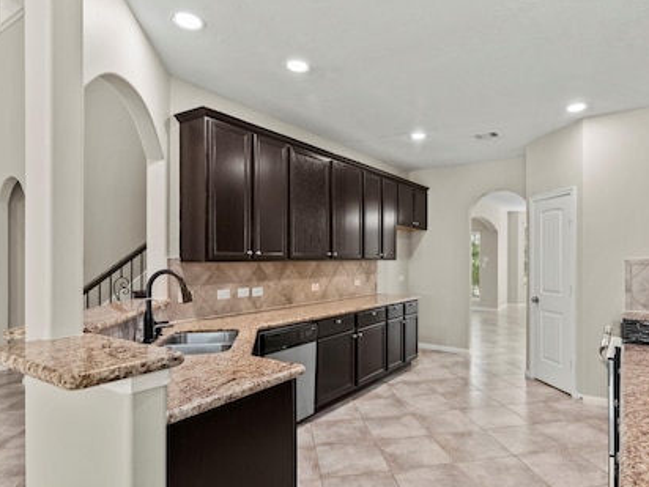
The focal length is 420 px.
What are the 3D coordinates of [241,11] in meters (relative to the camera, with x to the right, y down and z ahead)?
(-0.45, -1.31, 2.47)

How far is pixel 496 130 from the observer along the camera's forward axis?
4.28 metres

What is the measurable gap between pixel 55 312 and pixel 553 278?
4.36 metres

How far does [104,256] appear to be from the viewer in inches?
243

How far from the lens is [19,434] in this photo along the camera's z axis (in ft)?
11.0

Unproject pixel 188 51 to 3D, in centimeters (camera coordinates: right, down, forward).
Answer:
(-89, -129, 297)

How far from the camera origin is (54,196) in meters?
1.54

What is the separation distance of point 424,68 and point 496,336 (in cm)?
556

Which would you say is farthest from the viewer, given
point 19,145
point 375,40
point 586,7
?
point 19,145

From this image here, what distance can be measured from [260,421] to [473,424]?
95.1 inches

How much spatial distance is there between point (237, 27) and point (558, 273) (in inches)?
148

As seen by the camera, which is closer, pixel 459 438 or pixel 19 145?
pixel 459 438

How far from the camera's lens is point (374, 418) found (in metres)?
3.54

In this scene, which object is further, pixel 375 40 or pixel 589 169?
pixel 589 169

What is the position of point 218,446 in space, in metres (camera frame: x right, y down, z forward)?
(-0.35, 0.69, 1.43)

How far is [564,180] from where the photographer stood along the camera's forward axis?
4.08 meters

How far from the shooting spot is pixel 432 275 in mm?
6117

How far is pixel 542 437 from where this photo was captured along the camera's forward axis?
3020mm

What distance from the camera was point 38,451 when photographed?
1471 mm

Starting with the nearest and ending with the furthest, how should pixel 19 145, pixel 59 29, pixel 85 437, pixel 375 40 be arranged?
pixel 85 437, pixel 59 29, pixel 375 40, pixel 19 145

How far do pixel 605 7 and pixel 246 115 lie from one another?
9.46 feet

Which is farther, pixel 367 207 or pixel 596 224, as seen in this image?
pixel 367 207

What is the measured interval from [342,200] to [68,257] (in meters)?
3.18
